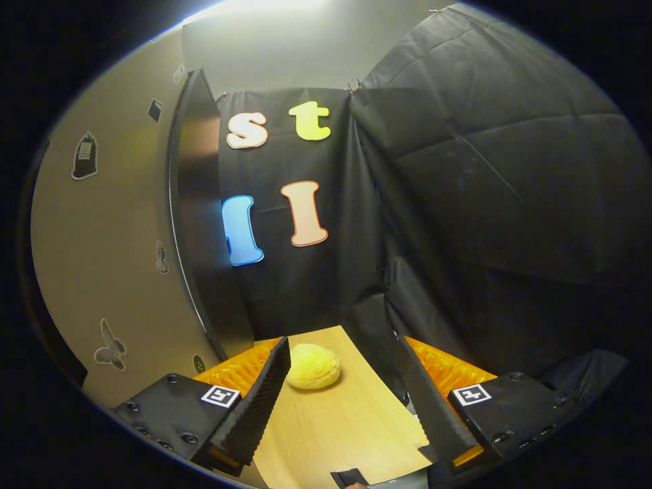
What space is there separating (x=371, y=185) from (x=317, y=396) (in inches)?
37.09

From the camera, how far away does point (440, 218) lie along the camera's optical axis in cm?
57.7

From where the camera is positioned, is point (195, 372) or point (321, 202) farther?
point (321, 202)

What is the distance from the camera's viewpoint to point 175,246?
27.8cm

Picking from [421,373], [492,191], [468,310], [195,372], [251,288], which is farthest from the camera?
[251,288]

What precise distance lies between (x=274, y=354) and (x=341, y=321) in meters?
0.956

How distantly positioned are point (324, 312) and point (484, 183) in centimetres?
86.6

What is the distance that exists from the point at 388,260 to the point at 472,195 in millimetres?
566

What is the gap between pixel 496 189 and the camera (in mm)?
364

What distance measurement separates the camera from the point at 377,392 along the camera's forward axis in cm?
41.7

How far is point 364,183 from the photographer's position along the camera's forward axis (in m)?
0.945

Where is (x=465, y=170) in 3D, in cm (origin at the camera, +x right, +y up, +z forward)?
(34.7, 21.6, 43.2)

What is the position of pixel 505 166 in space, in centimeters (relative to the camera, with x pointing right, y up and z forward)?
(38.9, 20.2, 32.0)

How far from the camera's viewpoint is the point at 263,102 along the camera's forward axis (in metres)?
0.813

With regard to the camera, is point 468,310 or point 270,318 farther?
point 270,318

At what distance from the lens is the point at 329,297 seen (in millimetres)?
967

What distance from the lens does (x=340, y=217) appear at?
38.32 inches

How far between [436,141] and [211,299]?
2.322 ft

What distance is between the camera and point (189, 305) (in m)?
0.285

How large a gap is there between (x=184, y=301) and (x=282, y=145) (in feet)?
2.716

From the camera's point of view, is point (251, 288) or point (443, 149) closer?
point (443, 149)

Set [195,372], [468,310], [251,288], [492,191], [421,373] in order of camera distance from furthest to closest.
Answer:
[251,288]
[468,310]
[492,191]
[195,372]
[421,373]

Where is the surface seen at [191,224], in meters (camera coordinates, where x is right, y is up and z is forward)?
(-0.238, 0.041, 0.328)
